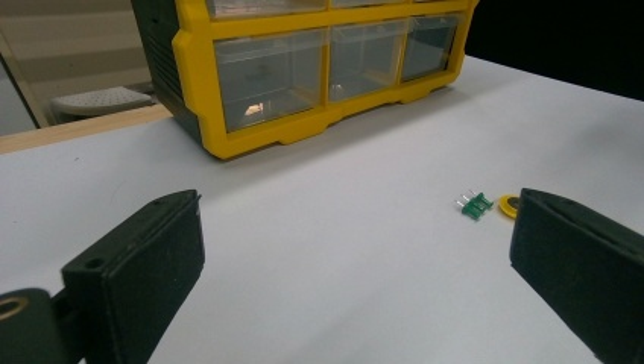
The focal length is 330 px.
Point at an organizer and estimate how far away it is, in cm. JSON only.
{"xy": [269, 67], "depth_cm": 30.0}
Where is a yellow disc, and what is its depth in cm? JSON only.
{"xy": [508, 200], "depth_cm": 26.9}
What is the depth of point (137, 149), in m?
0.323
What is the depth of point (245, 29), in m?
0.258
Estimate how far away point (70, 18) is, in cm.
100.4
